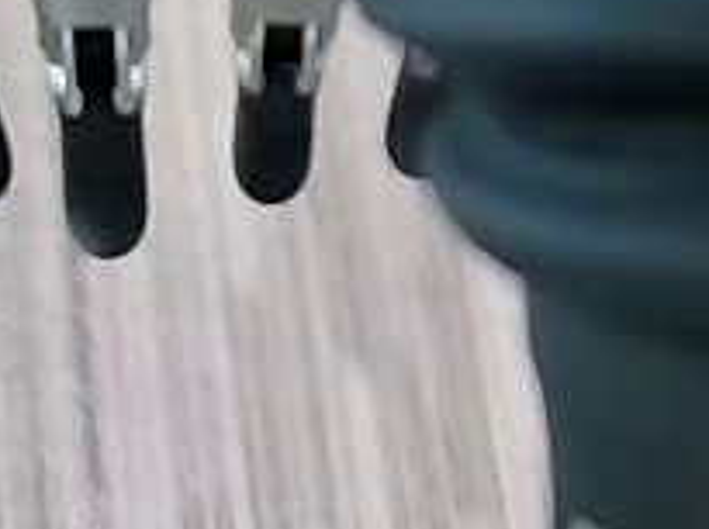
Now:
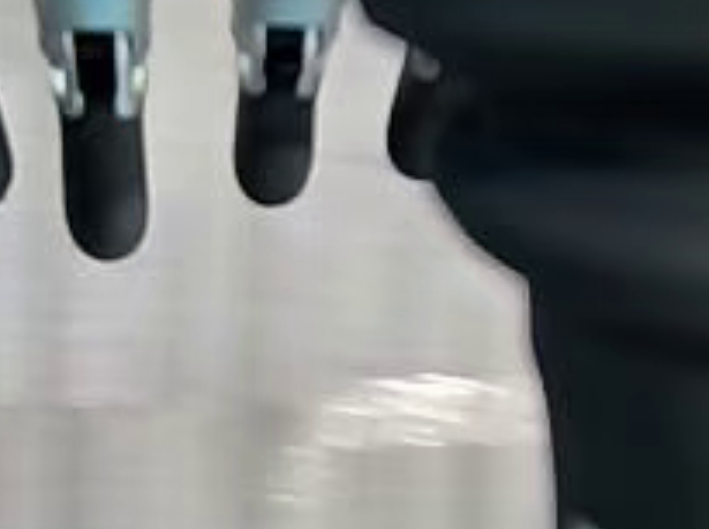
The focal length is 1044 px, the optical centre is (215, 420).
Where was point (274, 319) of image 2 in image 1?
out of view
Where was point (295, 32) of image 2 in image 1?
on the gripper
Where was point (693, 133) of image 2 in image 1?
on the gripper
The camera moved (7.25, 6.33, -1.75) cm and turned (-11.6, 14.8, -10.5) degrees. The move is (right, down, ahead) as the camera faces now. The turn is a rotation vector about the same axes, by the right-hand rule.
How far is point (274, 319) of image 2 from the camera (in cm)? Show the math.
In image 1: out of view, so can't triangulate
Depth ≈ 74.0 cm
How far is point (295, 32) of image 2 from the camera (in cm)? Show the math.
In image 1: it moves with the camera, so can't triangulate
Depth ≈ 14.3 cm
